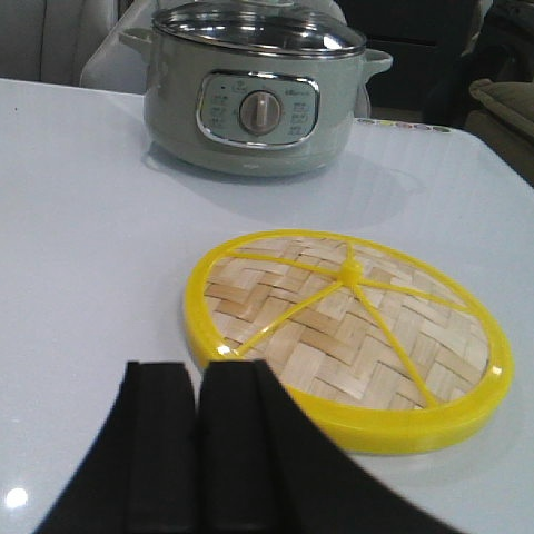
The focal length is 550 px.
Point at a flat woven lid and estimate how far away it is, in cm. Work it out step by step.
Pixel: (345, 335)
Endpoints: (207, 253), (489, 416)
Apparent span = √((489 − 207)² + (416 − 253)²) = 326 px
True span ≈ 21.5 cm
Depth = focal length × true span ÷ apparent span = 550 × 21.5 ÷ 326 = 36.3 cm
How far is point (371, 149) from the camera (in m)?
0.727
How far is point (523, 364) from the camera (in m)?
0.384
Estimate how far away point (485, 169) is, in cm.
70.2
